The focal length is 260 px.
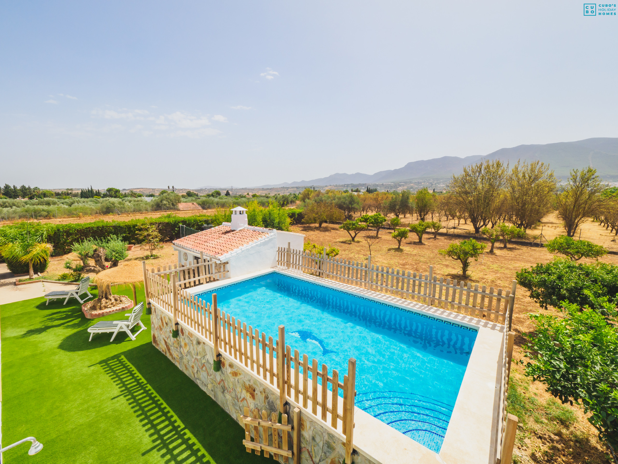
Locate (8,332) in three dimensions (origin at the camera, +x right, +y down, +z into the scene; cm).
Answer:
(-892, 297, 773)

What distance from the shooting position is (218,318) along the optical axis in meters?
5.07

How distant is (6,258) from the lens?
12164 millimetres

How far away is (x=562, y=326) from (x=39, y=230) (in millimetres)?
20638

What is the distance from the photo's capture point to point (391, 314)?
26.2 feet

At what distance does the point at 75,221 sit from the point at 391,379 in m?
33.1

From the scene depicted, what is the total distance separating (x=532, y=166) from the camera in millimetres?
25953

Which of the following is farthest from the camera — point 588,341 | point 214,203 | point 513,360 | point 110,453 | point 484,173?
point 214,203

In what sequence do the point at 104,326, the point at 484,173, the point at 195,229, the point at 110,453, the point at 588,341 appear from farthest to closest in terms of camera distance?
the point at 484,173, the point at 195,229, the point at 104,326, the point at 110,453, the point at 588,341

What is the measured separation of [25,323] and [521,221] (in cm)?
3615

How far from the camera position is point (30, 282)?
38.4 feet

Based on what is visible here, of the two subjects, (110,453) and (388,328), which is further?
(388,328)

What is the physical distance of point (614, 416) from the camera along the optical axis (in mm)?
2598

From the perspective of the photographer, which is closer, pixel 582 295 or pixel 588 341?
pixel 588 341

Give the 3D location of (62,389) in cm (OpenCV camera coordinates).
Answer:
(-526, 336, 556)

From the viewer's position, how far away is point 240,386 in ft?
15.6

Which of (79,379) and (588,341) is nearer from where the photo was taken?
(588,341)

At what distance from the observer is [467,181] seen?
2817 centimetres

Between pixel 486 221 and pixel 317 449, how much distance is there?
104 ft

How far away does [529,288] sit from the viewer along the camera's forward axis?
23.6ft

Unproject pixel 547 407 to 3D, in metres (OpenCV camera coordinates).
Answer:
(4.34, 3.19, 4.75)

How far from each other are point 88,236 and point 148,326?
44.6ft

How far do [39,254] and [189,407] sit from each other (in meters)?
13.2
